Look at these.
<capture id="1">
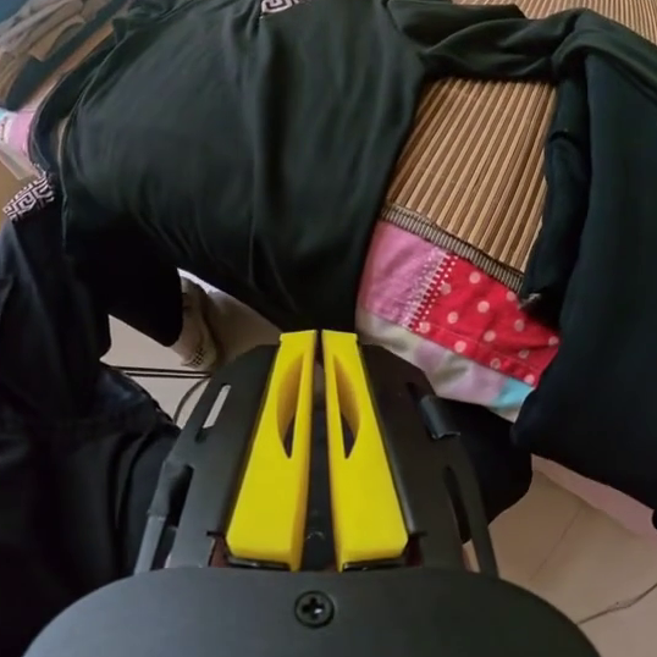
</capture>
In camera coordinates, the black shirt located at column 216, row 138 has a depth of 37.1 cm.
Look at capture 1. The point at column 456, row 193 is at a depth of 30.8 cm.
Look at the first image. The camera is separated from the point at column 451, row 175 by 31.4 cm.
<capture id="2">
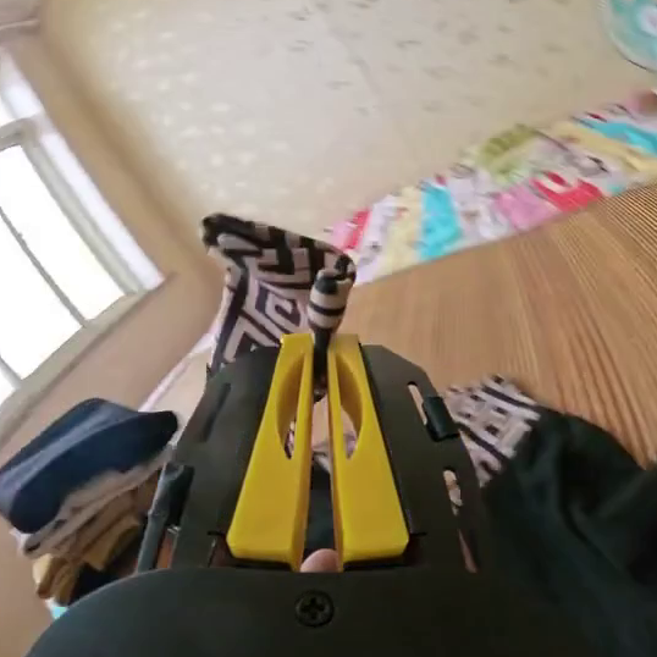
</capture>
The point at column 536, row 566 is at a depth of 26.7 cm.
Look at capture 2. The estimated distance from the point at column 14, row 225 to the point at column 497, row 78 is 296.1 cm.
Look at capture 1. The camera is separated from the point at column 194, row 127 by 38.0 cm.
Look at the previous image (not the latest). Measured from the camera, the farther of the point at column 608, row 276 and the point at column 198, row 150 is the point at column 198, row 150.
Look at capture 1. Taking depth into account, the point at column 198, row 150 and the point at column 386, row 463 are 43.0 cm apart.
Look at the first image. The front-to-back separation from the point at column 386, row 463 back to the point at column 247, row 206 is 28.4 cm.
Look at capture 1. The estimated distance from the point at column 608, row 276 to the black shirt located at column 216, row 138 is 42.5 cm.
